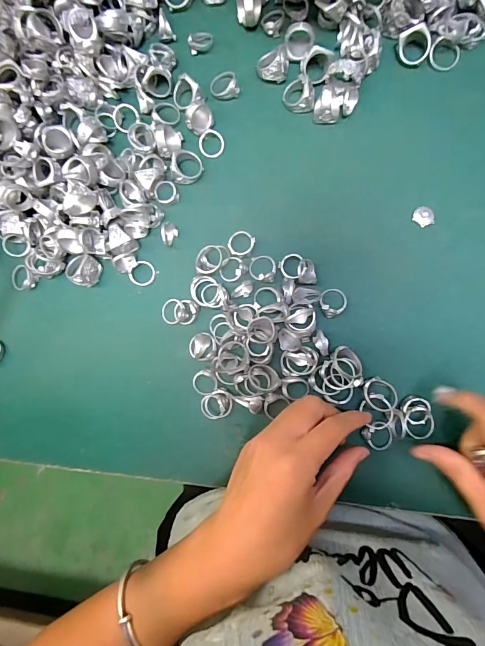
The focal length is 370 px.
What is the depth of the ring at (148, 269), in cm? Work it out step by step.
Edges: (128, 273), (156, 273)
Real span ≈ 2.5 cm
Span in the image = 156 − 128 = 28 px
Distance from the camera = focal length × real span / span in the image = 370 × 2.5 / 28 = 33.0 cm
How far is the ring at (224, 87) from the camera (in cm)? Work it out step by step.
Edges: (209, 89), (240, 89)
Real span ≈ 2.7 cm
Span in the image = 240 − 209 = 31 px
Distance from the camera = focal length × real span / span in the image = 370 × 2.7 / 31 = 32.2 cm
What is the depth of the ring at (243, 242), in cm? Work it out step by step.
Edges: (227, 243), (255, 243)
Real span ≈ 2.3 cm
Span in the image = 255 − 227 = 28 px
Distance from the camera = focal length × real span / span in the image = 370 × 2.3 / 28 = 30.4 cm
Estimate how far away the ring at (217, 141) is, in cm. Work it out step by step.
Edges: (211, 129), (211, 159)
Real span ≈ 2.6 cm
Span in the image = 159 − 129 = 30 px
Distance from the camera = focal length × real span / span in the image = 370 × 2.6 / 30 = 32.1 cm
